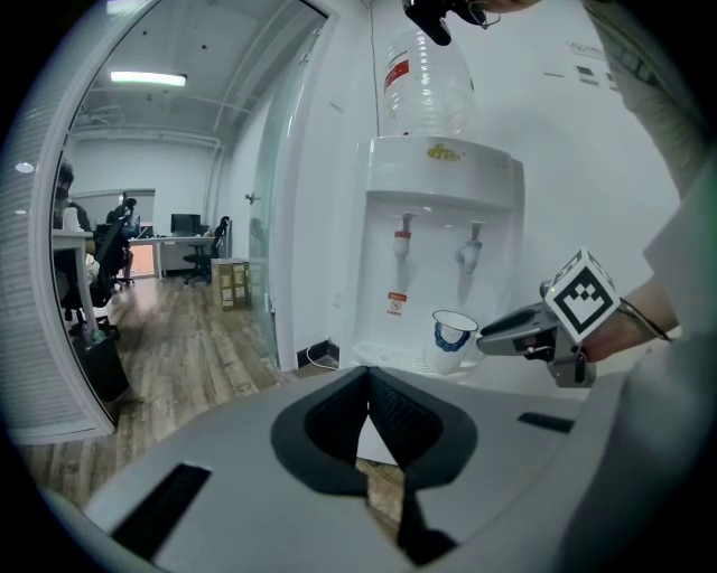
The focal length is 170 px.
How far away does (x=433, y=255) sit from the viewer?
0.914 feet

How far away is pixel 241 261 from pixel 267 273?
1067mm

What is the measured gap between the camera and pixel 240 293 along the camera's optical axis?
1.478 meters

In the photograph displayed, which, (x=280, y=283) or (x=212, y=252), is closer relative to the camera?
(x=280, y=283)

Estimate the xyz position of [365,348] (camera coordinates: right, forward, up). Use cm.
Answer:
(1.1, 31.7, -12.3)

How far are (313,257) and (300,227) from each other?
0.495 feet

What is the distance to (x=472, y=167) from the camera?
8.05 inches

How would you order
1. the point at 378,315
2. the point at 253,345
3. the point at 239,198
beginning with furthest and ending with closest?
1. the point at 239,198
2. the point at 253,345
3. the point at 378,315

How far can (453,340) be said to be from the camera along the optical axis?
23.2cm

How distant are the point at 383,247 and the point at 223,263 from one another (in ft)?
5.507

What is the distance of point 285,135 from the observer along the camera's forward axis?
1.842 feet

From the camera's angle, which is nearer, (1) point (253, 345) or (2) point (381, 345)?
(2) point (381, 345)

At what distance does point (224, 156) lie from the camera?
2.477 meters

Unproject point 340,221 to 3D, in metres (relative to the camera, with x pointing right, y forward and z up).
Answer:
(-0.095, 0.773, 0.309)

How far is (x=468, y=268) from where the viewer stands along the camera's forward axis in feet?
0.762

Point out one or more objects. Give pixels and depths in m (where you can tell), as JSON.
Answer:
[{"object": "cup", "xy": [450, 339], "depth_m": 0.233}, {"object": "clear bottle", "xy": [426, 80]}]

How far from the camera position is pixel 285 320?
29.77 inches

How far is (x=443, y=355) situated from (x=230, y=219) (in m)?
3.270
